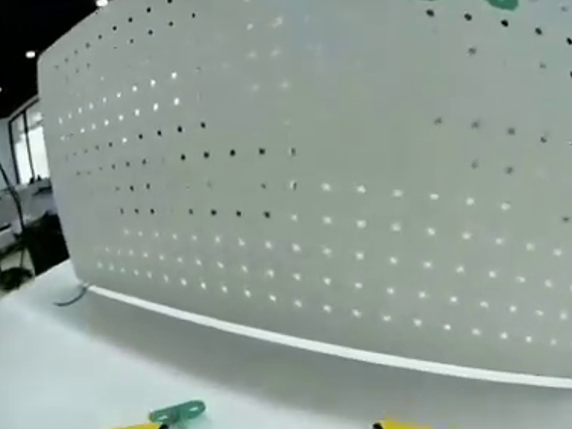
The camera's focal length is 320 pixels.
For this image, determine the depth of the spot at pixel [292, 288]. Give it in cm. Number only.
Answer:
26.9
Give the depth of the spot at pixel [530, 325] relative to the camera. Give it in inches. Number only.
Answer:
7.5
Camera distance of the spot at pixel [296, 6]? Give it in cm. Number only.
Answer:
19.8
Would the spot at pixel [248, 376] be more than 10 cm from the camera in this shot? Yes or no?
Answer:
yes
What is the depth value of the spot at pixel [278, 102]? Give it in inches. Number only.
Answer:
8.9
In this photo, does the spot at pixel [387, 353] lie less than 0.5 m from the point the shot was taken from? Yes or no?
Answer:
yes
